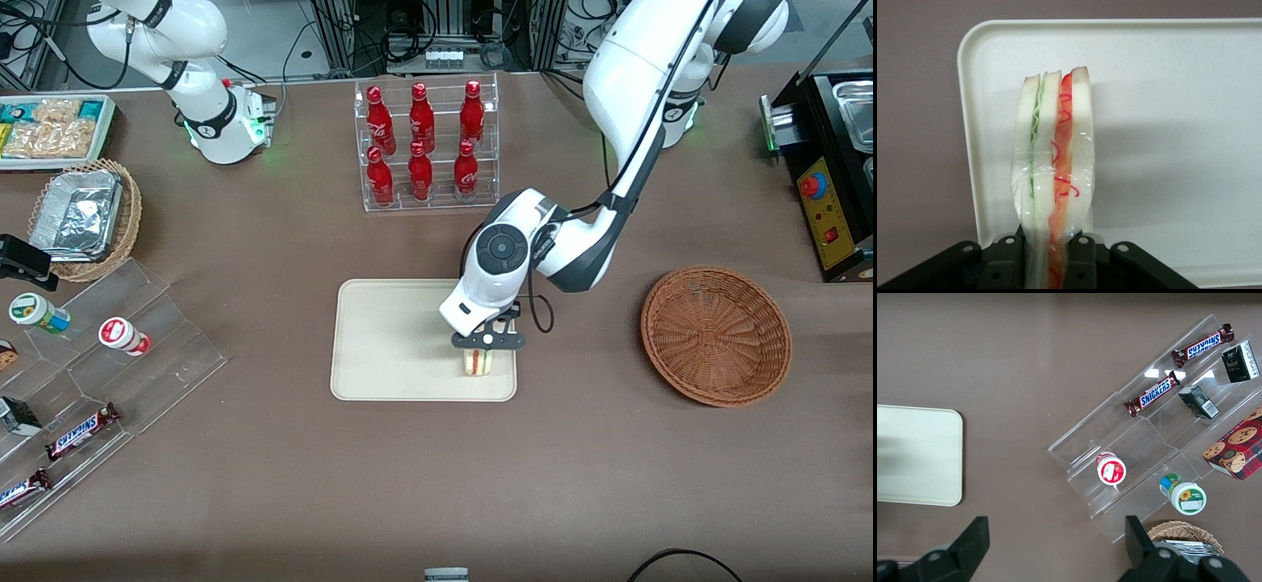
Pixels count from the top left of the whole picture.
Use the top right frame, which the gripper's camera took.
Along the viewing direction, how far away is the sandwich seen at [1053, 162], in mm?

123

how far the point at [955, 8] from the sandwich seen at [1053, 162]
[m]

0.168

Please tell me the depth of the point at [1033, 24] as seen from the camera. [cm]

19.2

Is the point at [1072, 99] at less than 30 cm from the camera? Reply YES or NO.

YES

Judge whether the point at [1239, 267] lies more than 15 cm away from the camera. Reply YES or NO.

YES

